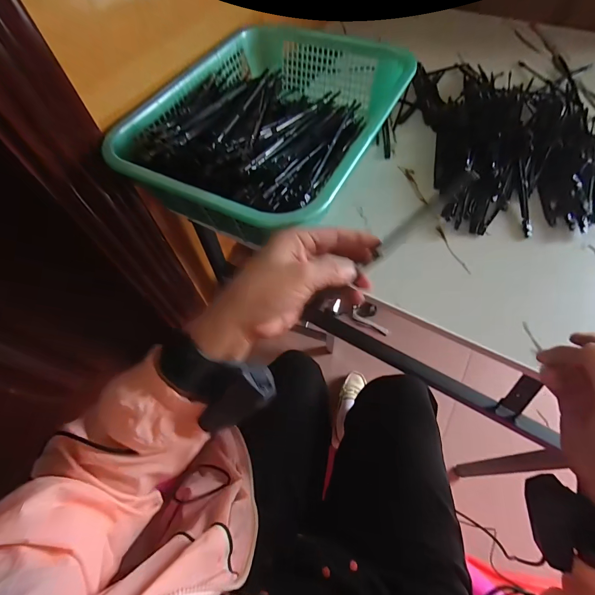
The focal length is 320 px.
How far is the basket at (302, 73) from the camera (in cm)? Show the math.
Opposite edges: (318, 31), (192, 221)
Physical span ≈ 32.4 cm
Span in pixels = √((318 − 192)² + (221 − 31)²) = 228 px
Depth = focal length × physical span / span in pixels = 320 × 32.4 / 228 = 45.5 cm
